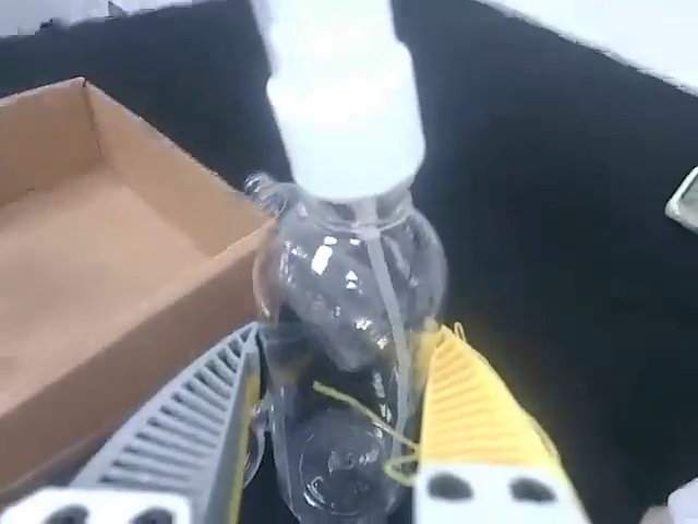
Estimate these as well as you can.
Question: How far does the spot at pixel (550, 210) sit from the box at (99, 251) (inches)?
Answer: approximately 10.9 in

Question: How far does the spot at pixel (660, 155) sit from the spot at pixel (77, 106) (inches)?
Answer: approximately 17.0 in

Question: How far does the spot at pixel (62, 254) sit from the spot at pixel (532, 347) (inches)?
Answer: approximately 9.3 in

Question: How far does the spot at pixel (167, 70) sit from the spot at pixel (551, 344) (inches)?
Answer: approximately 13.9 in

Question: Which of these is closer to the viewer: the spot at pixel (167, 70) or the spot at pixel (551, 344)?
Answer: the spot at pixel (551, 344)

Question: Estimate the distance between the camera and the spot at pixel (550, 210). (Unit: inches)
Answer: approximately 13.2 in

